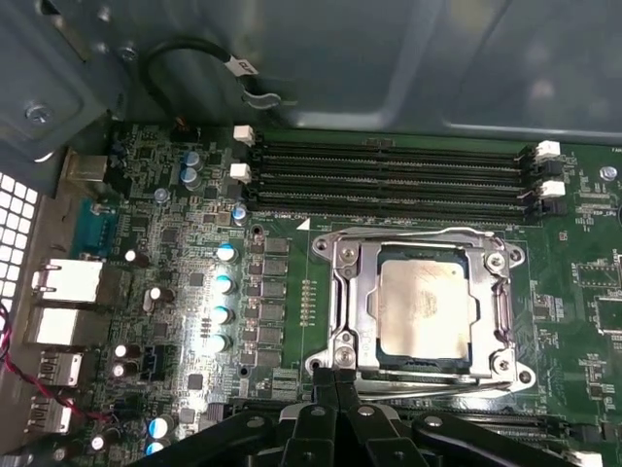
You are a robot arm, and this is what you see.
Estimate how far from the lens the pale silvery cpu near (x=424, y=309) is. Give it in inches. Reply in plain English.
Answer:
The pale silvery cpu near (x=424, y=309) is at a depth of 6.8 inches.
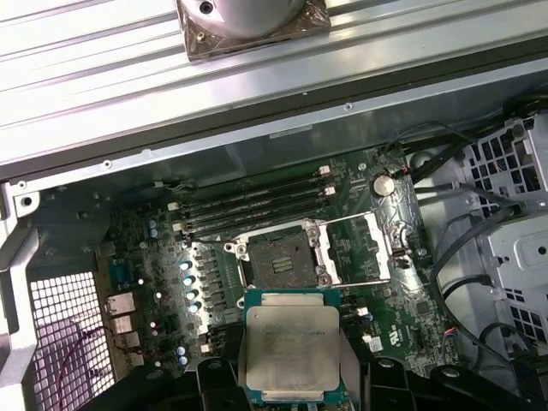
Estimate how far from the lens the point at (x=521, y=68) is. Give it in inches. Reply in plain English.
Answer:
The point at (x=521, y=68) is at a depth of 7.4 inches.
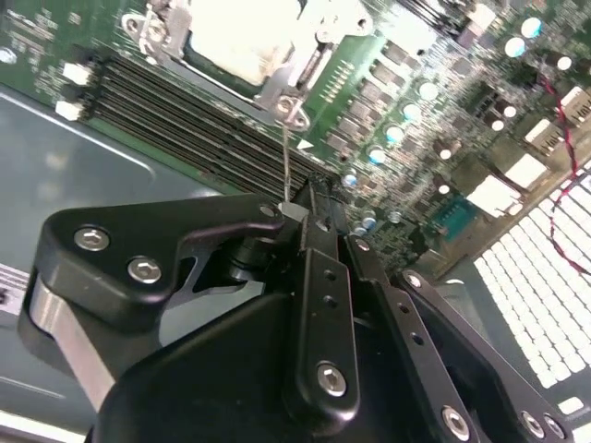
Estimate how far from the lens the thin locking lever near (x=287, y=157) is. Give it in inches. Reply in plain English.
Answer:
The thin locking lever near (x=287, y=157) is at a depth of 8.1 inches.
